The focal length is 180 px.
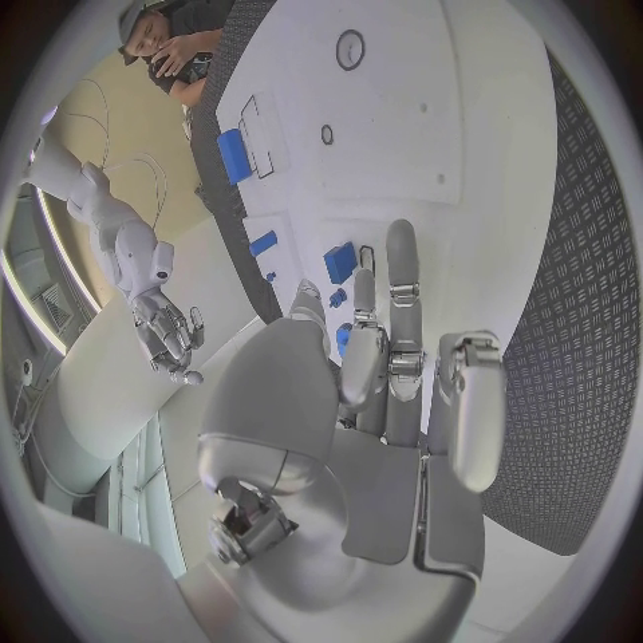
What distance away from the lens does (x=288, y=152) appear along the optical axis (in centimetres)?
14.3

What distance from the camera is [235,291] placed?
1.493 m

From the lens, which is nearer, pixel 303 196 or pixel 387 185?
pixel 387 185

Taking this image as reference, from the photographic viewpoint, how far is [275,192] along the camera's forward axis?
194 millimetres

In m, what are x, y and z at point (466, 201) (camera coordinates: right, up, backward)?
(0.073, 0.051, -0.068)

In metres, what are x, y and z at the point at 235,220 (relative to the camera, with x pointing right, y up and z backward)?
(-0.213, 0.199, -0.374)

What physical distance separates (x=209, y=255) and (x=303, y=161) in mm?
1489

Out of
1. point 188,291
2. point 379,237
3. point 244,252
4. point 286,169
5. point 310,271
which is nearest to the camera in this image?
point 379,237

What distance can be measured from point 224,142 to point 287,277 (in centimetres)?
18.0

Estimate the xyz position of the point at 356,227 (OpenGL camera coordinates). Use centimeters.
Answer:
(2.5, 6.1, -13.2)

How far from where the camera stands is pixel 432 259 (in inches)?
3.88

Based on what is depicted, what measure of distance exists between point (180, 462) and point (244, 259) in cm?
130.4

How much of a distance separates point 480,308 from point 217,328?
1.742 meters

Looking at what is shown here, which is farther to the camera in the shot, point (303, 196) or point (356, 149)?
point (303, 196)

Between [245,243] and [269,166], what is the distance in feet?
0.930

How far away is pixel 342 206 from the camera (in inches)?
5.21

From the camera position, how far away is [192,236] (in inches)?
44.72

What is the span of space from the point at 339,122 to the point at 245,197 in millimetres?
234

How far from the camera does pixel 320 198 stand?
14.5 cm

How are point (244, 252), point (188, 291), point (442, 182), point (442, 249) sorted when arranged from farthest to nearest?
point (188, 291) > point (244, 252) > point (442, 249) > point (442, 182)

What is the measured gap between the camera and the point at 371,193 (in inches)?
4.13

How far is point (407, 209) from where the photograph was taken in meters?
0.095

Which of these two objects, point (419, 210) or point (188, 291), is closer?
point (419, 210)
